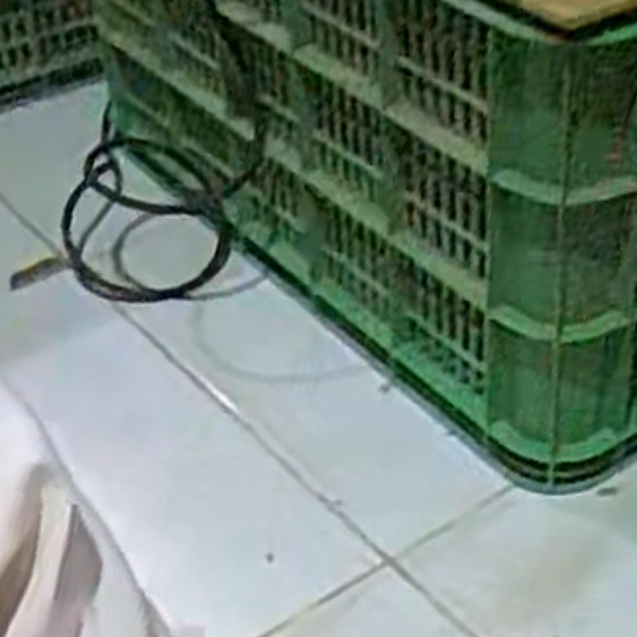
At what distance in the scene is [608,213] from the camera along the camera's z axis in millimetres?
701

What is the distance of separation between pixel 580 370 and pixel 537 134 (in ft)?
0.531

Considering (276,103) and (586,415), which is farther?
(276,103)

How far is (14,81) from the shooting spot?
1.331 meters

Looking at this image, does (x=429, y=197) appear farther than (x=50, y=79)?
No

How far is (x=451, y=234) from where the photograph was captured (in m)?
0.790

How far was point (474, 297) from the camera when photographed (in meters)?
0.785

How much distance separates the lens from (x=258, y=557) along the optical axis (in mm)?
785

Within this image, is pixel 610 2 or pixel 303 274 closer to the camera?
pixel 610 2

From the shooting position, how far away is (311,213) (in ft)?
3.102

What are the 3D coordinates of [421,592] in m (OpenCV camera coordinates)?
(0.060, 0.158, 0.751)

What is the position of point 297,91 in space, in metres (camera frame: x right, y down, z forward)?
(-0.014, -0.151, 0.869)

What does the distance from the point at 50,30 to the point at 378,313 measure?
54.9 cm

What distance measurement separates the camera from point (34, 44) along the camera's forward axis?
51.55 inches

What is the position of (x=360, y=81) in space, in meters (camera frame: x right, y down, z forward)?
(0.026, -0.146, 0.799)

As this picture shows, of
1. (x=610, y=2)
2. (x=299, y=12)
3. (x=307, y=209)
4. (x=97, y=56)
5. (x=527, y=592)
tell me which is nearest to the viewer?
(x=610, y=2)

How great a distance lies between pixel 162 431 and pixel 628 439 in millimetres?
325

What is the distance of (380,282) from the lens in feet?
2.934

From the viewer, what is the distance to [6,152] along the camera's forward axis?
4.063ft

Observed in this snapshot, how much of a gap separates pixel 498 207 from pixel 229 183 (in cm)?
34.2

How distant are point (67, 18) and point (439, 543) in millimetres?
686

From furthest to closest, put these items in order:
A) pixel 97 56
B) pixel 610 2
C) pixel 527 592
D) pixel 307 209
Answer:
pixel 97 56
pixel 307 209
pixel 527 592
pixel 610 2

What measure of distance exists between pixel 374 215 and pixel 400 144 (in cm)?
7.8
